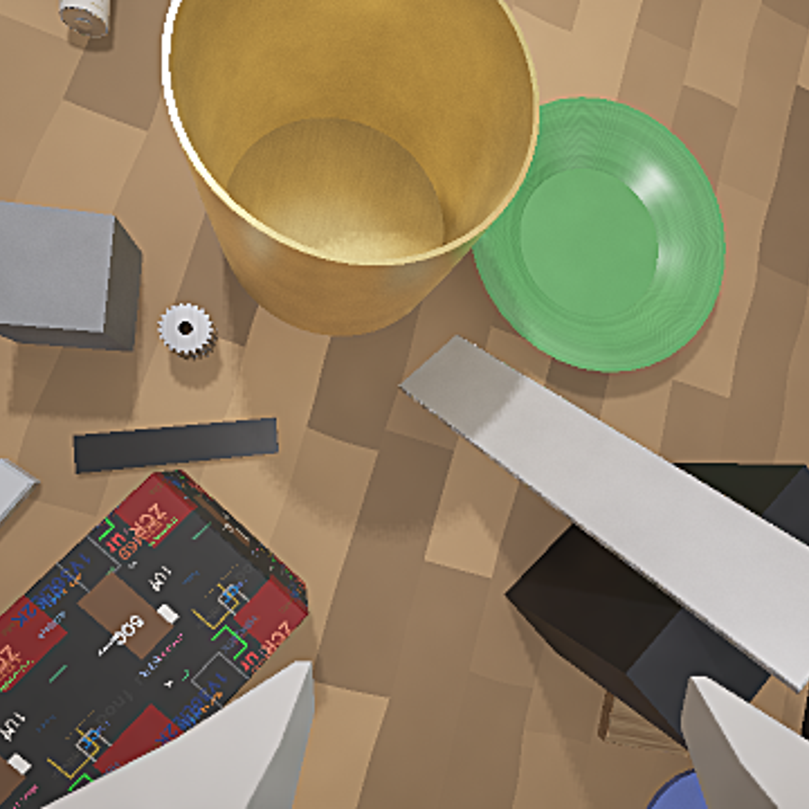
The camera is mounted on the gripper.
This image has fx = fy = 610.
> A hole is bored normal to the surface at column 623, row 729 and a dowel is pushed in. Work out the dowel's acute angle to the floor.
90°
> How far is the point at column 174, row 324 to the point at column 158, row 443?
5.9 centimetres
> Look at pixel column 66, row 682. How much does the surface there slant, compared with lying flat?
0°
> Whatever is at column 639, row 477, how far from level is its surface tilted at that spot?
47°
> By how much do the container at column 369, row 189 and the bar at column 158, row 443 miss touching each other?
4.8 centimetres
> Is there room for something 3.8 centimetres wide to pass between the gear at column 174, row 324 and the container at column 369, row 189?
No
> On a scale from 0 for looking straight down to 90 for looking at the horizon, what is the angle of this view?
11°
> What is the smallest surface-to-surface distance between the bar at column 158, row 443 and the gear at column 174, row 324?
3.2 centimetres
